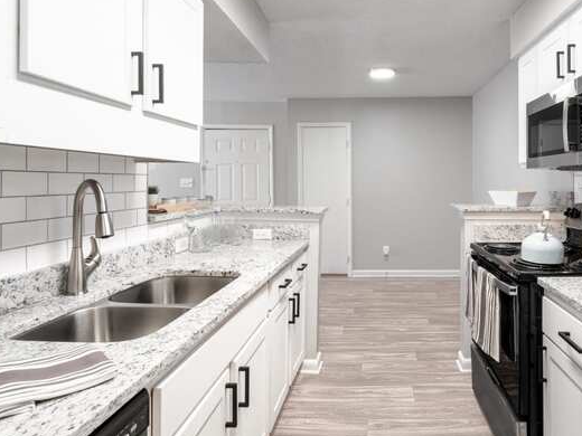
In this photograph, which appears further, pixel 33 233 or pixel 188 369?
pixel 33 233

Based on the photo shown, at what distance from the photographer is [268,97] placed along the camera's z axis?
717 cm

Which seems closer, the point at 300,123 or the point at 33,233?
the point at 33,233

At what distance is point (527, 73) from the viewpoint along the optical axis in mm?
3368

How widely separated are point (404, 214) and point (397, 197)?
9.3 inches

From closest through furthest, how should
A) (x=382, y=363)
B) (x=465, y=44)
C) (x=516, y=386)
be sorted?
(x=516, y=386) < (x=382, y=363) < (x=465, y=44)

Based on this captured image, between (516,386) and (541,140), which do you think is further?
(541,140)

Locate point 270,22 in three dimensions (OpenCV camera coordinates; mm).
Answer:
(-150, -1402, 3939)

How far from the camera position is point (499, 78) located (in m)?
5.64

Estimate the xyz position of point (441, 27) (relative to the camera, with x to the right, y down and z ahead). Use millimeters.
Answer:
(1104, -1403, 4101)

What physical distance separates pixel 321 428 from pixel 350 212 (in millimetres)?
4732

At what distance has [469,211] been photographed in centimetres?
345

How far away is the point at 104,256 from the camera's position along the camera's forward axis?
2.01 metres

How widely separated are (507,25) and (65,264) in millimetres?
3608

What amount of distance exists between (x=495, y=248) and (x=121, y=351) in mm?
2309

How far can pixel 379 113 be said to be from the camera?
7.22 metres

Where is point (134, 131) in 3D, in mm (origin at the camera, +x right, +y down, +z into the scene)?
(-457, -254, 1588)

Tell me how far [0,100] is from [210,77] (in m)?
5.18

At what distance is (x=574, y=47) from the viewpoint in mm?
2672

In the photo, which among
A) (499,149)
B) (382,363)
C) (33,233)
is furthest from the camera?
(499,149)

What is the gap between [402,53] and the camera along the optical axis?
485 cm

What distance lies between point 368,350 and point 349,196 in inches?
138

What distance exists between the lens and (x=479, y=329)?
2.75 m
